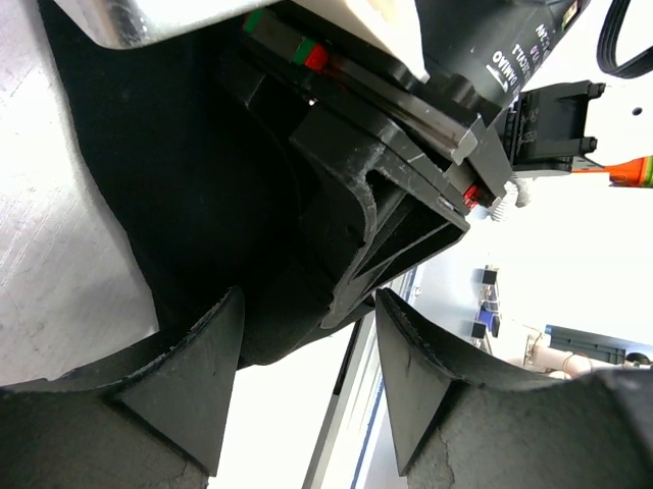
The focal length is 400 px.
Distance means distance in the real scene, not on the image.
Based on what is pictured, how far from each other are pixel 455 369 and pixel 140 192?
11.0 cm

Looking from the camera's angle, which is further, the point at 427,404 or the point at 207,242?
the point at 207,242

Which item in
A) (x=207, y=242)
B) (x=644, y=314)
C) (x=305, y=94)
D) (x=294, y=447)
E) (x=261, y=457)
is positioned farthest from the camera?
(x=644, y=314)

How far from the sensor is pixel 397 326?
0.105 metres

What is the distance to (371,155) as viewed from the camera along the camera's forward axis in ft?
0.292

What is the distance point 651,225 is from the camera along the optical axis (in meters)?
2.091

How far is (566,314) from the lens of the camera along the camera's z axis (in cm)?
206.5

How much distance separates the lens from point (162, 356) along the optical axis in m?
0.085

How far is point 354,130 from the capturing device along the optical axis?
0.295 feet

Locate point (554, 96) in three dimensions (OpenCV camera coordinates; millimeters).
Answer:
(211, -140, 364)

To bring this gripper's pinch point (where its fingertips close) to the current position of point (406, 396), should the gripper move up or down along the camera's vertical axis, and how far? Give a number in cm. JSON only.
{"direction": "down", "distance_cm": 1.8}

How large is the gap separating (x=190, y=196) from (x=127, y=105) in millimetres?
36

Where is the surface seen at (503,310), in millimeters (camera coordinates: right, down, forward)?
(442, 151, 986)

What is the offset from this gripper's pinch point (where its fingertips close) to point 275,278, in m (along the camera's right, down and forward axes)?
(-0.014, -0.006, 0.008)

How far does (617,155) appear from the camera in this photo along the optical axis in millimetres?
332

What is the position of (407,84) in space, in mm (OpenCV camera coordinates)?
(18, -36, 86)

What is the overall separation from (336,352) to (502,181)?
17.8cm

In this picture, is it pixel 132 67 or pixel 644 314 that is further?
pixel 644 314

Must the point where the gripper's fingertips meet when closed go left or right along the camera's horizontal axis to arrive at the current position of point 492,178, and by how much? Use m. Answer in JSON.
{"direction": "right", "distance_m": 0.061}

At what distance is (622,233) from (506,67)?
8.341 ft

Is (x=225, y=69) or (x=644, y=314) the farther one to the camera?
(x=644, y=314)

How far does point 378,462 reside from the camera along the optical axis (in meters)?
0.394

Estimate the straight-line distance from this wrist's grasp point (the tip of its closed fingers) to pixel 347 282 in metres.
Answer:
0.014

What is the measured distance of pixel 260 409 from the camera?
8.34 inches

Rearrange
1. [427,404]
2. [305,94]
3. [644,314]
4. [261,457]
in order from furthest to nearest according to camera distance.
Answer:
[644,314], [261,457], [305,94], [427,404]

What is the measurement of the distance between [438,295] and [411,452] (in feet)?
1.465

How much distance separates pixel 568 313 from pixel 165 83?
237.7 cm
